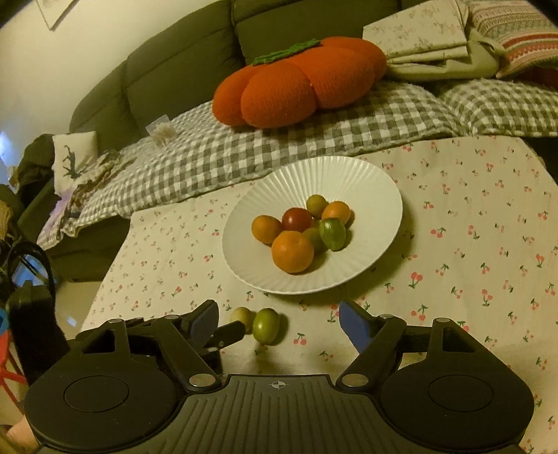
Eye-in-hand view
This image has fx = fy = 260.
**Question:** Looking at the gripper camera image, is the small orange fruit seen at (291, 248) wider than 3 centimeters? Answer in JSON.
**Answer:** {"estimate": true}

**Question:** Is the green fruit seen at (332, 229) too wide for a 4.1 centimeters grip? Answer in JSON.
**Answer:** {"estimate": false}

